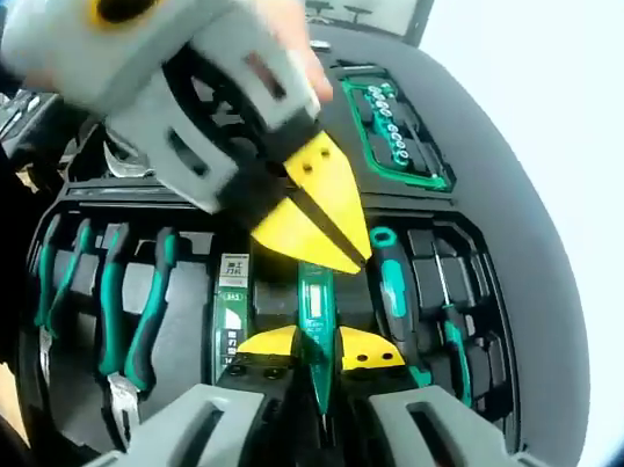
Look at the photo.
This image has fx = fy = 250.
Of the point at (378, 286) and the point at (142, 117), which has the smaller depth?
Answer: Going with the point at (142, 117).
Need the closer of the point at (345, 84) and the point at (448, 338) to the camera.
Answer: That would be the point at (448, 338).
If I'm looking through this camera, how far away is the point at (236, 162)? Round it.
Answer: I'd estimate 3 inches.
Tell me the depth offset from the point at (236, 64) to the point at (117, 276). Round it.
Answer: It's 2 inches farther away.
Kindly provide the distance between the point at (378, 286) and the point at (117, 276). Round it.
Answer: My estimate is 6 inches.
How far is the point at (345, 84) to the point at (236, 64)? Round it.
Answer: ~9 inches
